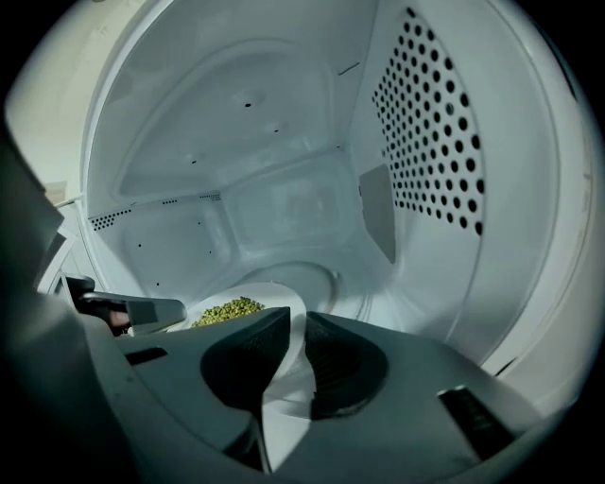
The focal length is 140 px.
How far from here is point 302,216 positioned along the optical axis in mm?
270

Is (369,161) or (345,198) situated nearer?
(369,161)

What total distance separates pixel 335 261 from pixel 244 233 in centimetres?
21.2

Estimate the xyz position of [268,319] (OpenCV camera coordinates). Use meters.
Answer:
(-0.020, 0.051, 0.085)

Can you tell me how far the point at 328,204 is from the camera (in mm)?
249

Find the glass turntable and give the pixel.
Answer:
(317, 275)

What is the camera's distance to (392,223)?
0.083 metres

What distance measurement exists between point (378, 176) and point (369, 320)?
0.114m

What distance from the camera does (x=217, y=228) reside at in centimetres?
29.3

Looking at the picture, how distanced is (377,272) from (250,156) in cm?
23.1

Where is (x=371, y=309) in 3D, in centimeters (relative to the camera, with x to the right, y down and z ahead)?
(6.4, 6.2, 11.2)

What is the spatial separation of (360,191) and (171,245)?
30.5 cm

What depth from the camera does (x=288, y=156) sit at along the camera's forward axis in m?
0.209

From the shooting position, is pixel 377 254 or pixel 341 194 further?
pixel 341 194

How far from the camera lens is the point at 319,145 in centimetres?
18.6

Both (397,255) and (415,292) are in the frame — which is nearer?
(415,292)

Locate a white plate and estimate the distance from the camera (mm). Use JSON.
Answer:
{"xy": [274, 295], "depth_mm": 136}

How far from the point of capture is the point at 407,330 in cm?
7.0

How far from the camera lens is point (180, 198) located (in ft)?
0.653
